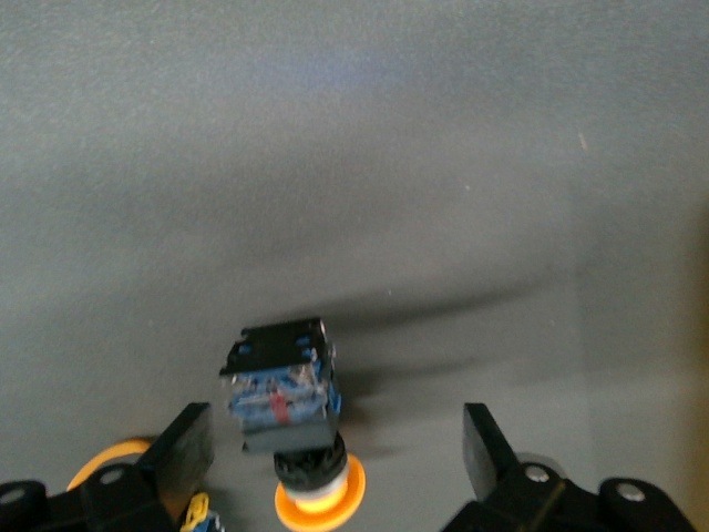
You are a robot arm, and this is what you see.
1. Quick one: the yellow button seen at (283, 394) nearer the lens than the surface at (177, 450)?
no
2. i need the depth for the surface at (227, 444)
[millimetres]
around 202 mm
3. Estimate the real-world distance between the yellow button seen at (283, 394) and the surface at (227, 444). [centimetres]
around 7.4 cm
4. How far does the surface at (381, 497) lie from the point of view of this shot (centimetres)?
around 21.7 cm
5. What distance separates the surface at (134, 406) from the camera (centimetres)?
around 19.2 cm
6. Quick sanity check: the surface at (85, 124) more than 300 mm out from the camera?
no
